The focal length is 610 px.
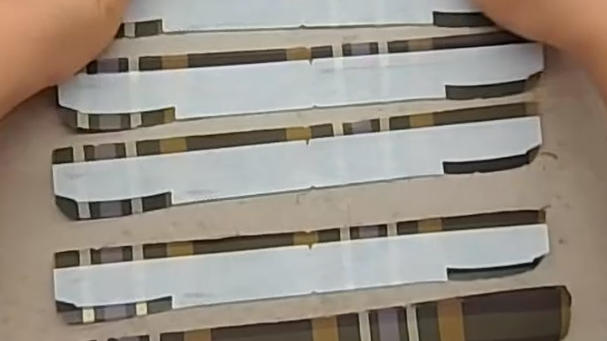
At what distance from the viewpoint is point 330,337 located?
0.328 m

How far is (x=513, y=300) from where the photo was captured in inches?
13.26

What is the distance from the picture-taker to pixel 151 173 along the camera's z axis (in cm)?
31.6

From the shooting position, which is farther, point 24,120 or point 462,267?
point 462,267

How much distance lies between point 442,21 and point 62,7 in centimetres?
20.1

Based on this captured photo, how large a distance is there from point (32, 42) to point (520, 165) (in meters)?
0.263

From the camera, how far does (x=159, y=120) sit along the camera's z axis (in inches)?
12.53

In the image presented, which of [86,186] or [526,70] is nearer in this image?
[86,186]

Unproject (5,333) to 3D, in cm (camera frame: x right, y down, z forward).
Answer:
(-15.1, 8.3, 30.7)

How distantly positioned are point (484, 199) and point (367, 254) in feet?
0.243

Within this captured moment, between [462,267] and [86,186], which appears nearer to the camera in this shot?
[86,186]

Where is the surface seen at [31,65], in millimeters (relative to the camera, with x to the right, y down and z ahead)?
(-122, -47, 270)

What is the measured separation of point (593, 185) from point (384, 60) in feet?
0.464

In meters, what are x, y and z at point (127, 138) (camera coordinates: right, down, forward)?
(-0.092, -0.017, 0.316)

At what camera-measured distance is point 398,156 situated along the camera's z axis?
1.106 feet

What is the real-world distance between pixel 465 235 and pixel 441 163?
0.043 metres

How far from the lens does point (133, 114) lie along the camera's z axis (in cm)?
31.5

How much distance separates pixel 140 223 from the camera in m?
0.318

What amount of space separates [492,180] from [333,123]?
9.7cm

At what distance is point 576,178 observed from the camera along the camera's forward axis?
35.0cm

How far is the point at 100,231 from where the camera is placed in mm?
313
